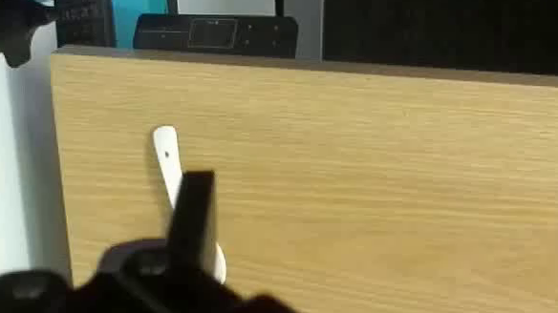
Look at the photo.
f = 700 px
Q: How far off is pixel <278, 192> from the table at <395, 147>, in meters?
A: About 0.100 meters apart.
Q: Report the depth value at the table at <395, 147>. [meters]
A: Around 0.518 meters.
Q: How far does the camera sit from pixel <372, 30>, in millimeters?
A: Looks like 1243 millimeters.
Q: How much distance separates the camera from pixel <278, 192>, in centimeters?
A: It's roughly 55.4 centimeters from the lens.
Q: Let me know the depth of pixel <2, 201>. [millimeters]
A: Its depth is about 628 millimeters.
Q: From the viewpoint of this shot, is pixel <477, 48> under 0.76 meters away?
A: No
